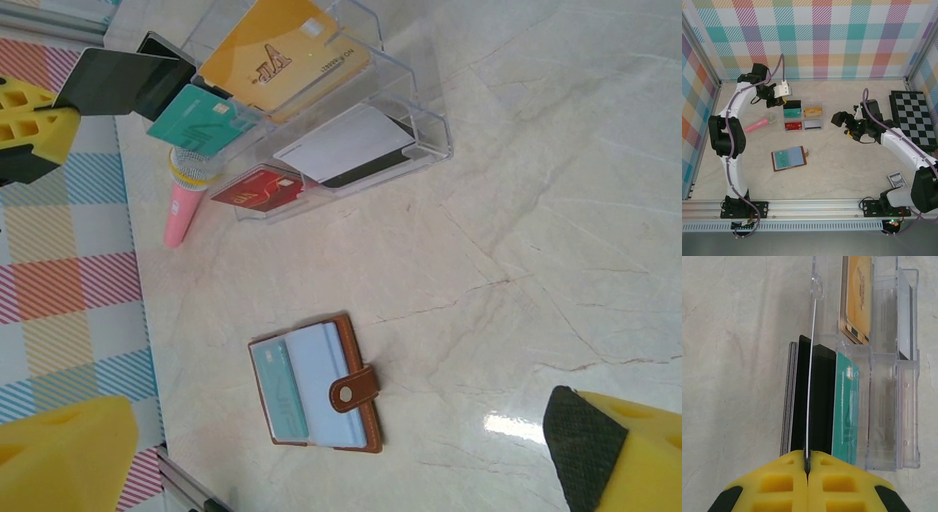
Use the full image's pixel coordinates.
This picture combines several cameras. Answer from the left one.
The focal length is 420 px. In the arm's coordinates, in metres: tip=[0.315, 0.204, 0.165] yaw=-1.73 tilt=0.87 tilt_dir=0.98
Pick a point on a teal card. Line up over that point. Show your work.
Teal card: pixel (197, 117)
Where the gripper would land: (581, 299)
Error right in the image ≈ -0.225 m
Error up in the image ≈ 0.108 m
Image right, in the arm's axes = (cos(yaw), sin(yaw)) = (cos(-1.73), sin(-1.73)) = (-0.159, -0.987)
Image up, in the arm's axes = (-sin(yaw), cos(yaw)) = (0.987, -0.159)
Move = error right × image right + error up × image up = -0.225 × (-0.159, -0.987) + 0.108 × (0.987, -0.159) = (0.142, 0.205) m
Target = tip + move = (0.315, 0.204) + (0.142, 0.205) = (0.457, 0.409) m
Distance to move = √(0.142² + 0.205²) = 0.249 m
Lined up before moving (within 0.02 m)? 0.249 ≥ 0.02, so no
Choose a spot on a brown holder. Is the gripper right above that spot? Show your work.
Brown holder: pixel (314, 378)
Where the gripper would land: (581, 299)
Error right in the image ≈ -0.190 m
Error up in the image ≈ -0.095 m
Image right, in the arm's axes = (cos(yaw), sin(yaw)) = (cos(-1.73), sin(-1.73)) = (-0.159, -0.987)
Image up, in the arm's axes = (-sin(yaw), cos(yaw)) = (0.987, -0.159)
Move = error right × image right + error up × image up = -0.190 × (-0.159, -0.987) + (-0.095) × (0.987, -0.159) = (-0.064, 0.203) m
Target = tip + move = (0.315, 0.204) + (-0.064, 0.203) = (0.251, 0.407) m
Distance to move = √((-0.064)² + 0.203²) = 0.213 m
Lined up (within 0.02 m)? 0.213 ≥ 0.02, so no
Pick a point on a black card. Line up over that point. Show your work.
Black card: pixel (112, 79)
Where the gripper would land: (581, 299)
Error right in the image ≈ -0.226 m
Error up in the image ≈ 0.125 m
Image right, in the arm's axes = (cos(yaw), sin(yaw)) = (cos(-1.73), sin(-1.73)) = (-0.159, -0.987)
Image up, in the arm's axes = (-sin(yaw), cos(yaw)) = (0.987, -0.159)
Move = error right × image right + error up × image up = -0.226 × (-0.159, -0.987) + 0.125 × (0.987, -0.159) = (0.159, 0.203) m
Target = tip + move = (0.315, 0.204) + (0.159, 0.203) = (0.474, 0.407) m
Distance to move = √(0.159² + 0.203²) = 0.258 m
Lined up before moving (within 0.02 m)? 0.258 ≥ 0.02, so no
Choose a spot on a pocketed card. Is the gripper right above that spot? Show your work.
Pocketed card: pixel (278, 390)
Where the gripper would land: (581, 299)
Error right in the image ≈ -0.245 m
Error up in the image ≈ -0.123 m
Image right, in the arm's axes = (cos(yaw), sin(yaw)) = (cos(-1.73), sin(-1.73)) = (-0.159, -0.987)
Image up, in the arm's axes = (-sin(yaw), cos(yaw)) = (0.987, -0.159)
Move = error right × image right + error up × image up = -0.245 × (-0.159, -0.987) + (-0.123) × (0.987, -0.159) = (-0.082, 0.261) m
Target = tip + move = (0.315, 0.204) + (-0.082, 0.261) = (0.233, 0.465) m
Distance to move = √((-0.082)² + 0.261²) = 0.274 m
Lined up (within 0.02 m)? 0.274 ≥ 0.02, so no
